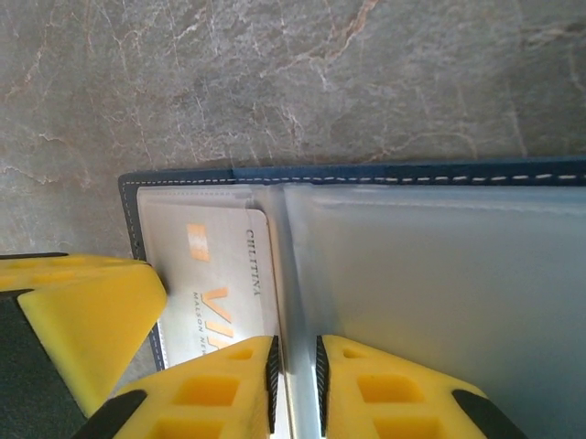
Let me check the distance from the spot at pixel (445, 385) to the spot at pixel (500, 53). Answer in m. Number only.
0.058

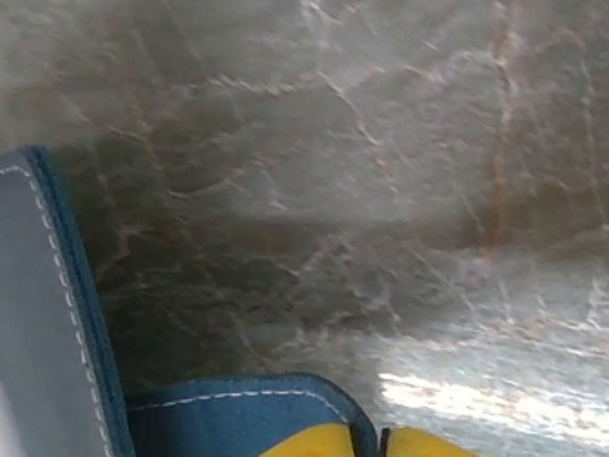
Let me check the distance from the spot at pixel (258, 338) to the spot at pixel (372, 296). Answer in m. Number only.
0.028

